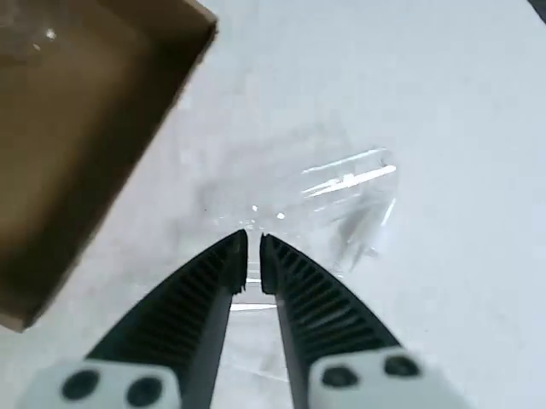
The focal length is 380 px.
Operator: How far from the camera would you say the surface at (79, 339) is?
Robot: roughly 7.7 in
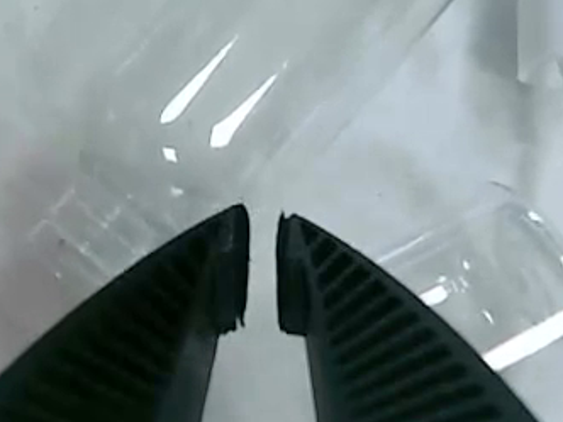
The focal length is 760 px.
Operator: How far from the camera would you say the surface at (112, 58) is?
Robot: roughly 6.4 in
